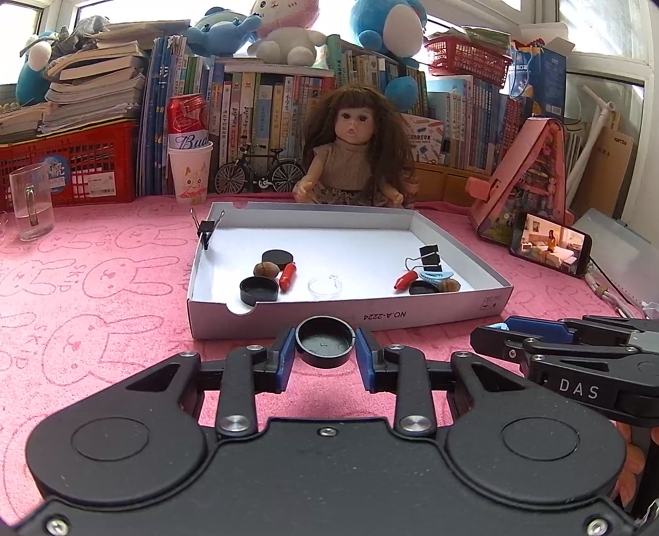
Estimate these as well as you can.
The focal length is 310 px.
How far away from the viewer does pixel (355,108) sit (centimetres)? The camera is 45 cm from pixel (355,108).
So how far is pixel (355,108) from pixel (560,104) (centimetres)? Approximately 64 cm.
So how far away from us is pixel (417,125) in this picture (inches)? About 22 in from the camera.
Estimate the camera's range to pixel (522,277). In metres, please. I'd say 0.38 m.
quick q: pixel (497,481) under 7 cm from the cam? yes
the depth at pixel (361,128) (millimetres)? 461 mm from the camera.
